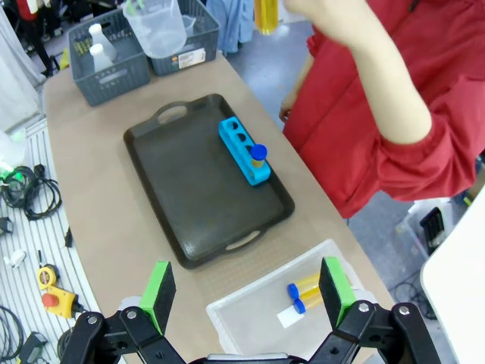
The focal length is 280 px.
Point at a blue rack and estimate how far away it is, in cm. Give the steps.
Location: (233, 133)
Opposite edges: (225, 120), (263, 181)
Apparent size = √((263 - 225)² + (181 - 120)²) = 72 px
Real size ≈ 17.5 cm
Depth = focal length × real size / apparent size = 280 × 17.5 / 72 = 68.1 cm
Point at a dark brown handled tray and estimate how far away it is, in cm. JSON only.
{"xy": [208, 208], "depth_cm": 62.0}
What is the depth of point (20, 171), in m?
0.71
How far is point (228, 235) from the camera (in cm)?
60.1
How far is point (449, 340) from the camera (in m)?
0.53
